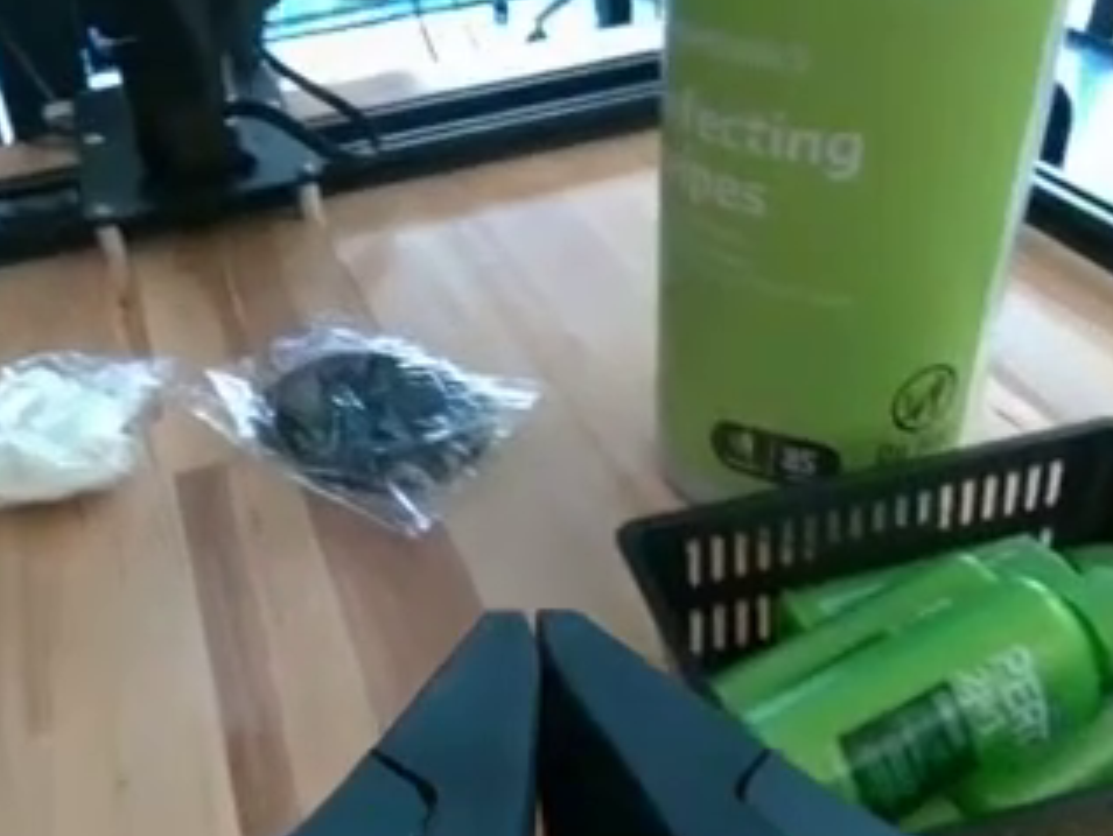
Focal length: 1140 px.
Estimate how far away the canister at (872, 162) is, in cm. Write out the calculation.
Actual span ≈ 9.9 cm
Edges: (658, 155), (1033, 169)
Apparent span = sqrt((1033 - 658)^2 + (169 - 155)^2) = 375 px
Depth = focal length * actual span / apparent span = 1140 * 9.9 / 375 = 30.1 cm
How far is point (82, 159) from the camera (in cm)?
63.2
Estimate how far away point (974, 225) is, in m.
0.302
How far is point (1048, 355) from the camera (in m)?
0.447
